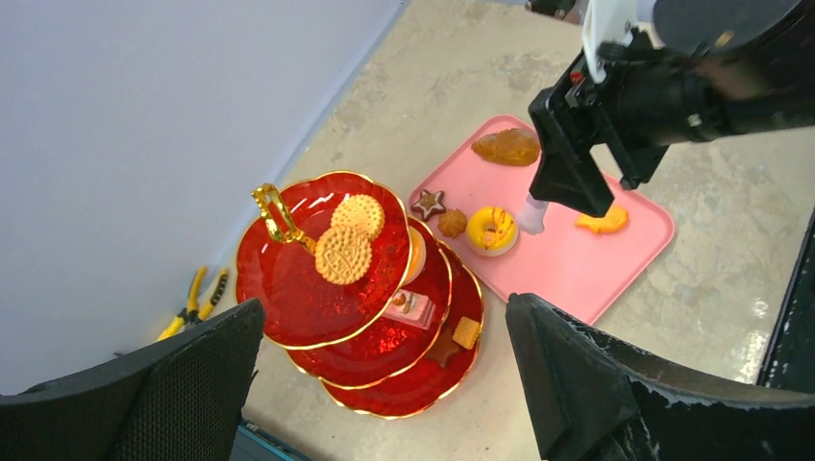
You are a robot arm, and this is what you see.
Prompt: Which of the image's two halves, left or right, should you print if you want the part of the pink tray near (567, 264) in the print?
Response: Right.

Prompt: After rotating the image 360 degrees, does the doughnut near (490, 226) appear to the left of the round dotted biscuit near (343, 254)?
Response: No.

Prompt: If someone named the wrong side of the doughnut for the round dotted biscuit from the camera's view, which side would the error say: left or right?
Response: Right.

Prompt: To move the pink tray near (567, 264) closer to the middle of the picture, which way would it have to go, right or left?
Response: Left.

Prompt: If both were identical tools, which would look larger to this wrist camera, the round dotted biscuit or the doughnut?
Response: The round dotted biscuit.

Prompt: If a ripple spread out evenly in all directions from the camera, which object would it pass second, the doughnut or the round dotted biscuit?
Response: The doughnut.

